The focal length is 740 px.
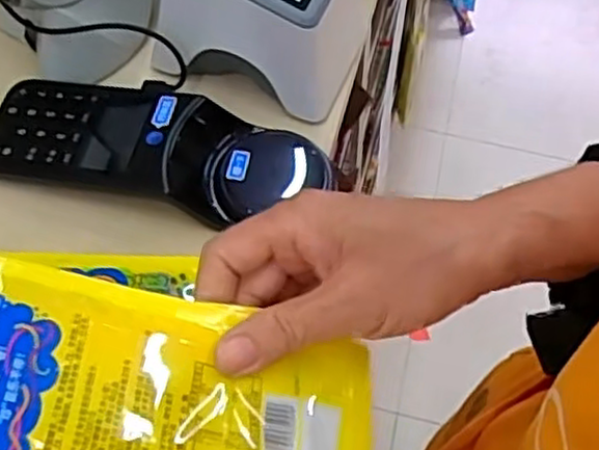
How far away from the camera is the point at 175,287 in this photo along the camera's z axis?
40.7 cm

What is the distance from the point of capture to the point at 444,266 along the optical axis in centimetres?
28.8

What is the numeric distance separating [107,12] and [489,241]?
1.009 ft

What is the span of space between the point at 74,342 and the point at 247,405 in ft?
0.24

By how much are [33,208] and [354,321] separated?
0.26 meters

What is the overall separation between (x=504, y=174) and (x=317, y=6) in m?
1.20

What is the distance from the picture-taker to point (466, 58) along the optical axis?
1673 mm

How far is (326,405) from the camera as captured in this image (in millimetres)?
310

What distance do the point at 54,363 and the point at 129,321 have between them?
3.2 cm

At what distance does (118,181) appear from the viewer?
453mm

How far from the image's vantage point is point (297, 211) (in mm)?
301

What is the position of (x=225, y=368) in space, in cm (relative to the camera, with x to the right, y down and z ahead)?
(-2.9, 5.6, 29.5)

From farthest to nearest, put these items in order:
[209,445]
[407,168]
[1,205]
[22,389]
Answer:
[407,168] → [1,205] → [209,445] → [22,389]

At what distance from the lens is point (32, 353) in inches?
10.20

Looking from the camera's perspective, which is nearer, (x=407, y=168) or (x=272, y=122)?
(x=272, y=122)

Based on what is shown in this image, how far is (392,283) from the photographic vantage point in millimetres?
288

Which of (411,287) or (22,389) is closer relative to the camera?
(22,389)

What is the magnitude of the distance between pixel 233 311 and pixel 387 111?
869mm

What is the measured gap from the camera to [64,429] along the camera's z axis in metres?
0.26

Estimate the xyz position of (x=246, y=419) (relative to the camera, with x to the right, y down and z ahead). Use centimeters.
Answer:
(-2.1, 7.5, 29.5)

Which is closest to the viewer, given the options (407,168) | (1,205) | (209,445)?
(209,445)

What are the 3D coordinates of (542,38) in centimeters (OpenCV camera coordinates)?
(56.6, -43.3, 169.8)
